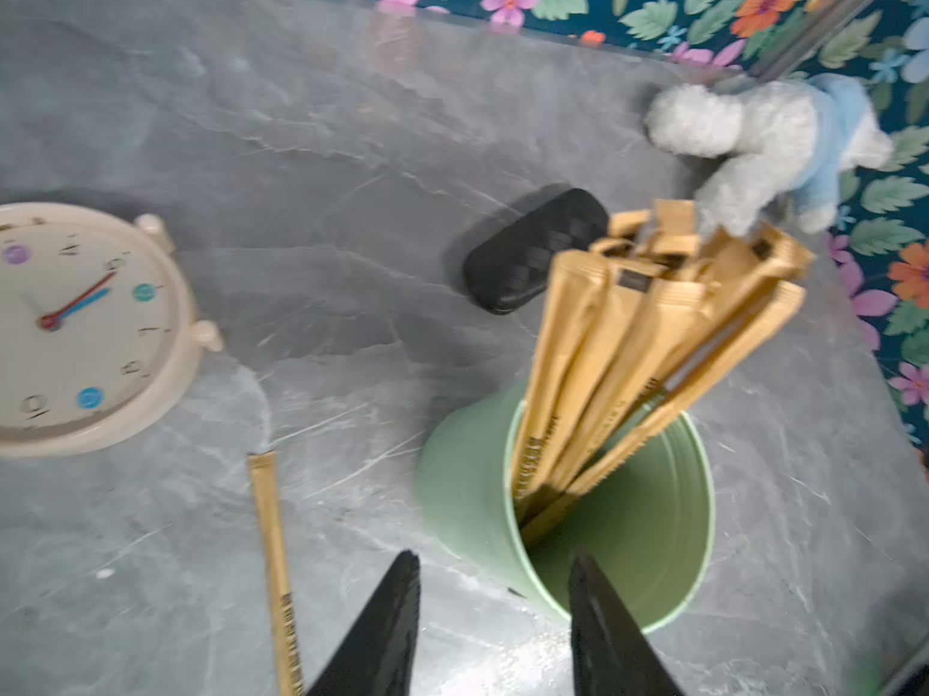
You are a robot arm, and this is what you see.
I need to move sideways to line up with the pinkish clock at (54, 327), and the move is 23.5 cm to the left.
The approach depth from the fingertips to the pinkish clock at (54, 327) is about 13.0 cm.
